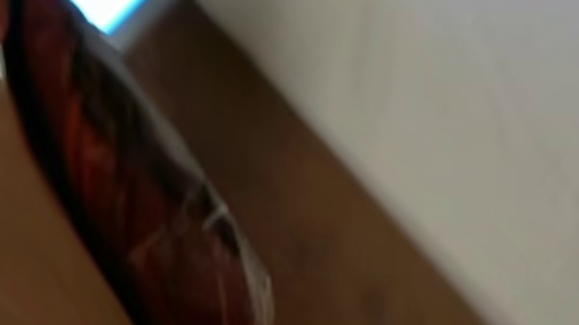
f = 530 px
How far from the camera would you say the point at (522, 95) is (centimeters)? As far as I can tell, the point at (522, 95) is 31.8 cm from the camera.
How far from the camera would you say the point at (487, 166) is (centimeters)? As far as I can tell, the point at (487, 166) is 37.8 cm from the camera.
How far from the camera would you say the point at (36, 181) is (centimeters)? As far as I can tell, the point at (36, 181) is 29.6 cm from the camera.
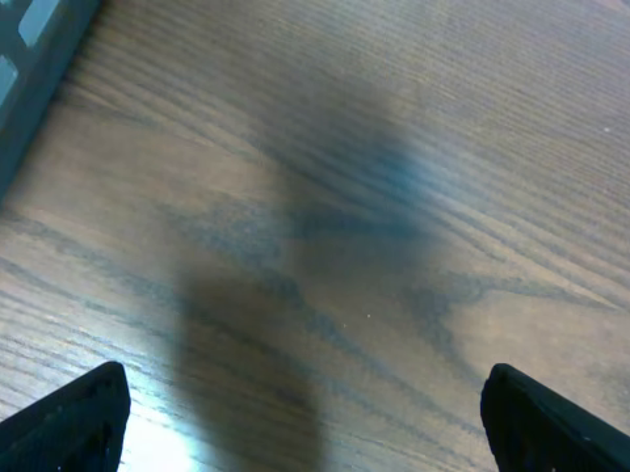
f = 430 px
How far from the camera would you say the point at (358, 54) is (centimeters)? As far as I can tell, the point at (358, 54) is 22.3 cm from the camera.
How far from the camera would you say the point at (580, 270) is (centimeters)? As far as I can tell, the point at (580, 270) is 22.2 cm from the camera.
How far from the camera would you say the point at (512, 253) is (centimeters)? As far as I can tell, the point at (512, 253) is 21.6 cm from the camera.
